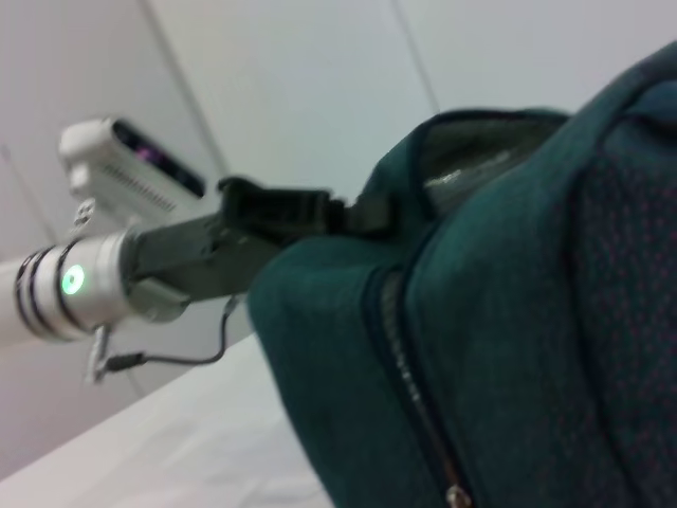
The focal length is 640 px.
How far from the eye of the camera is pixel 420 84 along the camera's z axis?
0.662 metres

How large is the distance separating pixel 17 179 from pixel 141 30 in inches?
16.65

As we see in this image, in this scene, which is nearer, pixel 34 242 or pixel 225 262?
pixel 225 262

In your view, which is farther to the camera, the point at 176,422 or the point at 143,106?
the point at 143,106

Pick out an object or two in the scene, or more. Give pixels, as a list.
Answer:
- zipper track [406,381]

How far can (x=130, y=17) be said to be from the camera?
56.05 inches

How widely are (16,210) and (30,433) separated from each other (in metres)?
0.507

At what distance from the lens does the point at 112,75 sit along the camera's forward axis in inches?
56.21

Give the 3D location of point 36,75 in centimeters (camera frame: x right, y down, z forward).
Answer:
(-65.8, -38.5, 137.4)

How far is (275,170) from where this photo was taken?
1.137 meters

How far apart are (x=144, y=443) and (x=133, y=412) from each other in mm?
93

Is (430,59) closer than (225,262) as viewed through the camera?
No

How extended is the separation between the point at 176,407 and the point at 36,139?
1024mm

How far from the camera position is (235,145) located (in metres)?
1.277

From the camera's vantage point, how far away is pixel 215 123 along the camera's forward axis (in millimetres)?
1328

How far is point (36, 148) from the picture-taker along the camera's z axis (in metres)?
1.396

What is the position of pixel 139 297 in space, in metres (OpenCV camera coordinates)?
(-0.106, 0.021, 0.328)

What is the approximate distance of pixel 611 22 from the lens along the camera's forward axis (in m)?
0.446
